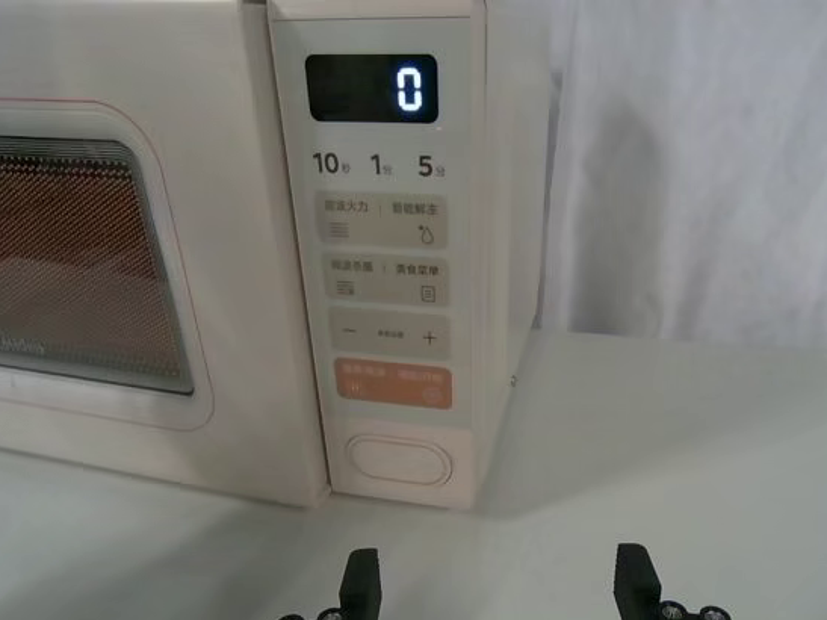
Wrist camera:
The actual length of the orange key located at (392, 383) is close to 6 centimeters.
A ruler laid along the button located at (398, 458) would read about 6 centimeters.
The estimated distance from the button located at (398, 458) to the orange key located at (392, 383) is 5 centimeters.
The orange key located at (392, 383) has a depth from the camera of 29 centimeters.
